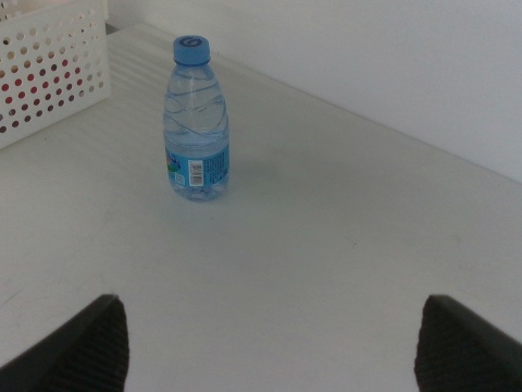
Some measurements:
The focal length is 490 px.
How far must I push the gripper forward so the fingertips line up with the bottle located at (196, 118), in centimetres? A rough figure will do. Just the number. 35
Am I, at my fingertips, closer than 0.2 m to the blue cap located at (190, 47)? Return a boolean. False
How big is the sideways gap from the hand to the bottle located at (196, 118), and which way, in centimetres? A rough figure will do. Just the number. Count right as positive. -6
